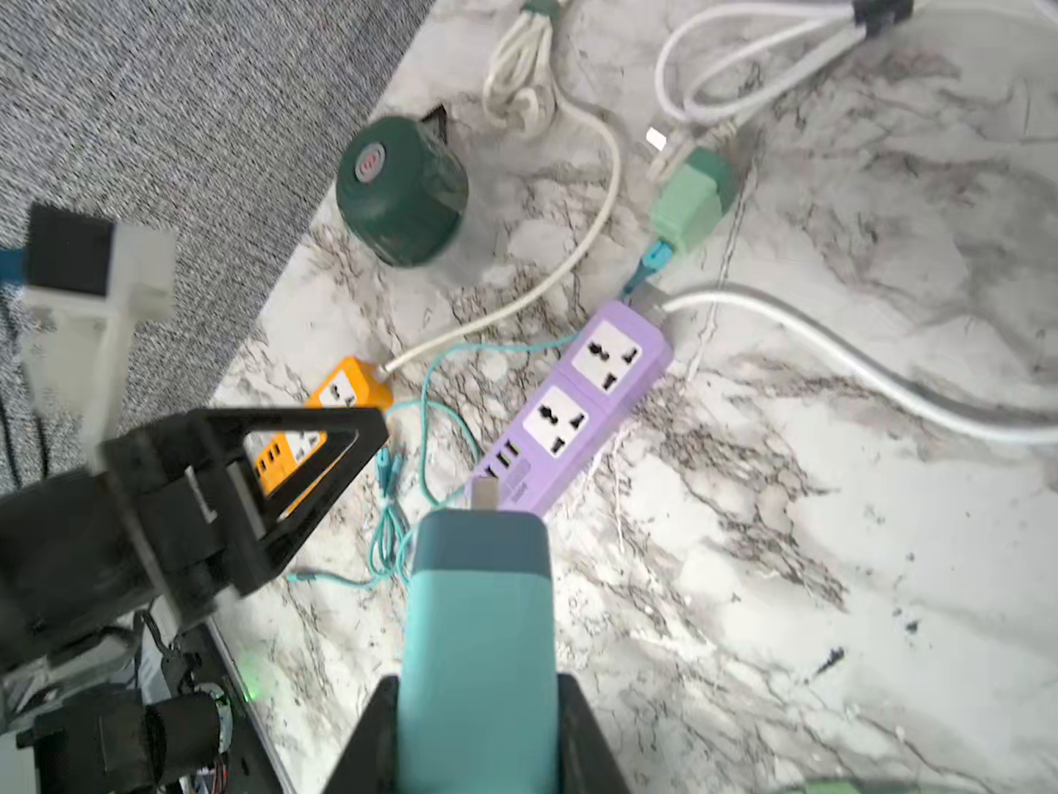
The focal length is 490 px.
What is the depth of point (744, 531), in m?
0.285
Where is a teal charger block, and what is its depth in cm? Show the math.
Location: (475, 712)
Edge pixels: (402, 664), (555, 664)
Size in the image = 555 - 402 = 153 px
Physical size ~ 2.5 cm
Distance = focal length * physical size / size in the image = 490 * 2.5 / 153 = 8.0 cm
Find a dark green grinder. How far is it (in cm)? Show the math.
Location: (402, 181)
Edge pixels: (340, 212), (463, 169)
Size in the image = sqrt((463 - 340)**2 + (212 - 169)**2) = 130 px
Physical size ~ 9.0 cm
Distance = focal length * physical size / size in the image = 490 * 9.0 / 130 = 33.9 cm
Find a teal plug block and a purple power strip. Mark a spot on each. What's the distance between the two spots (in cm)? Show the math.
Teal plug block: at (696, 197), depth ~ 29.5 cm
Purple power strip: at (603, 378), depth ~ 31.2 cm
Gap in the image plane ~ 11.1 cm
Depth gap = 31.2 - 29.5 = 1.7 cm
Total distance = sqrt(gap in the image plane**2 + depth gap**2) = sqrt(11.1**2 + 1.7**2) = 11.2 cm
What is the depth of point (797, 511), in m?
0.274
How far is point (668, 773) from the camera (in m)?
0.283
